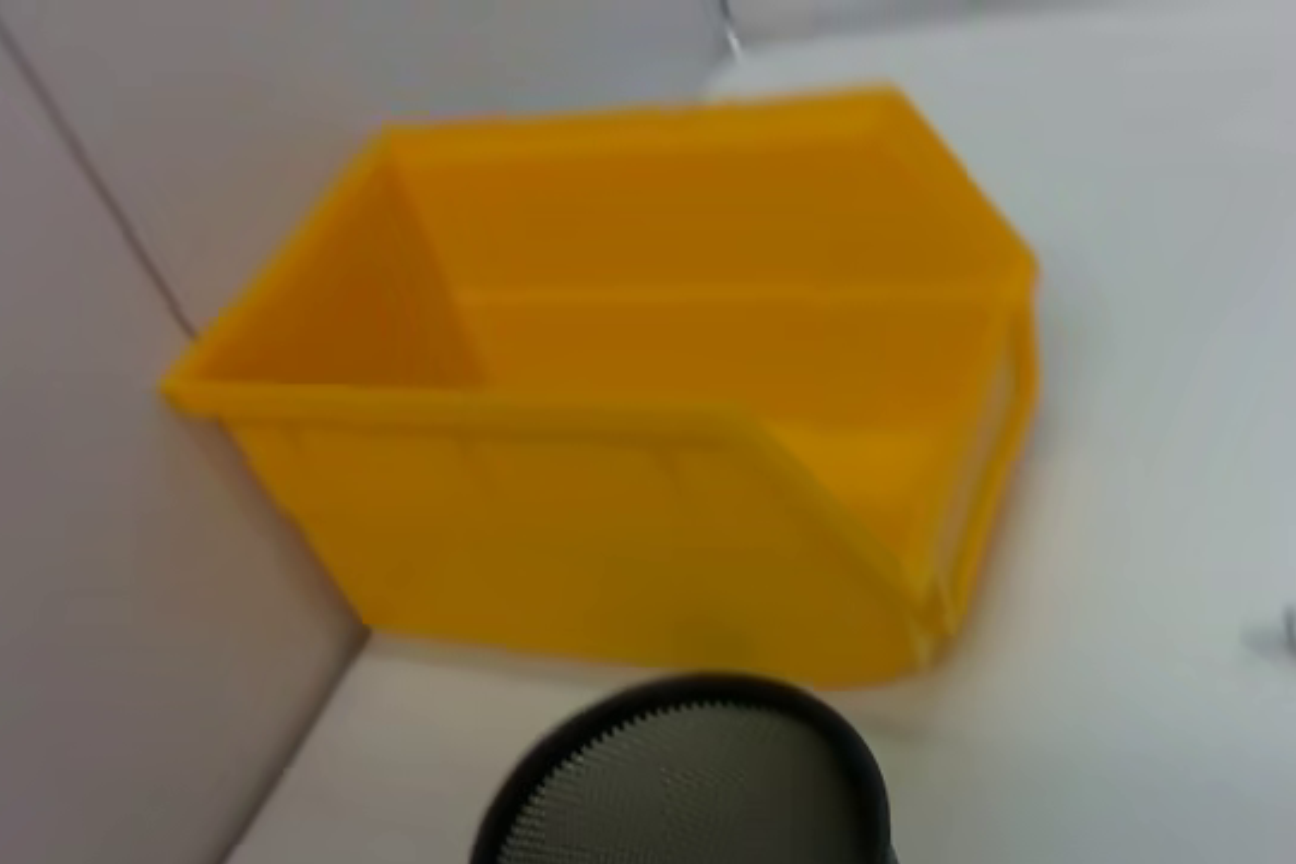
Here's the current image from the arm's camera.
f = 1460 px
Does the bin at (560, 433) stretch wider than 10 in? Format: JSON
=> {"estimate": false}
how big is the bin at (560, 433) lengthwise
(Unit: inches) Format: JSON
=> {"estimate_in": 10.0}
